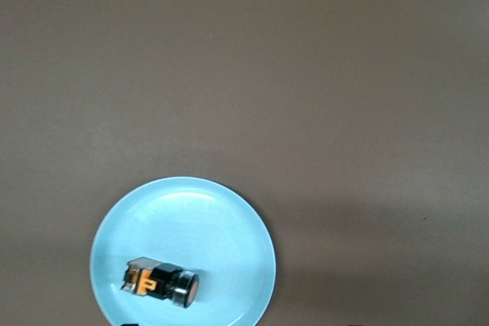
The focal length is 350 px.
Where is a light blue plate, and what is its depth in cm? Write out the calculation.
Location: (193, 224)
Endpoints: (91, 267), (275, 267)
Size in pixels = 275 - 91 = 184 px
Real size: about 18.6 cm
Distance from the camera = focal length * real size / size in pixels = 350 * 18.6 / 184 = 35.4 cm
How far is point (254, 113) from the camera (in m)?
0.361
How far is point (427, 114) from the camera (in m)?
0.366
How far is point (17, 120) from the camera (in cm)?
35.4
